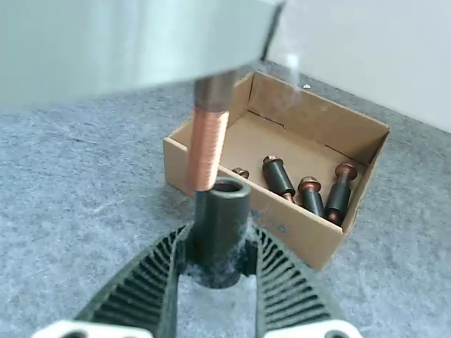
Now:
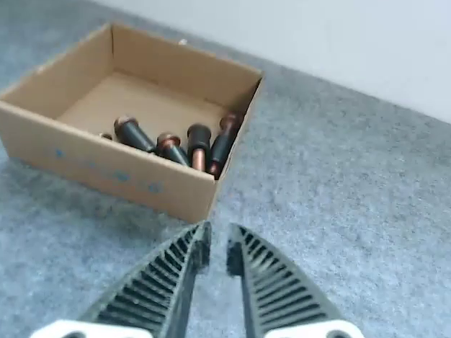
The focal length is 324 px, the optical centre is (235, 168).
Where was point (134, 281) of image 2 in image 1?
on the gripper
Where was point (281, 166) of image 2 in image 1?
[400, 222]
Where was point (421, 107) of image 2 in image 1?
out of view
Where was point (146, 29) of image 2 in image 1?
[274, 74]
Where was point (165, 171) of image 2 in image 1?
[297, 216]
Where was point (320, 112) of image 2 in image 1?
[444, 169]
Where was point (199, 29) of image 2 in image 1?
[322, 75]
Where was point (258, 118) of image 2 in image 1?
[377, 169]
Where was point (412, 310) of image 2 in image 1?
out of view
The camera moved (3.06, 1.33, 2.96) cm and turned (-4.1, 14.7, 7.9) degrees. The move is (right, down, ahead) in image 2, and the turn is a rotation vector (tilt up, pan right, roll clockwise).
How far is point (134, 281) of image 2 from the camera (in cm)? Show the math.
In image 1: it moves with the camera, so can't triangulate
Estimated depth ≈ 9.1 cm
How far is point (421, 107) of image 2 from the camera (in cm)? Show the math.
In image 1: out of view, so can't triangulate
Estimated depth ≈ 42.3 cm
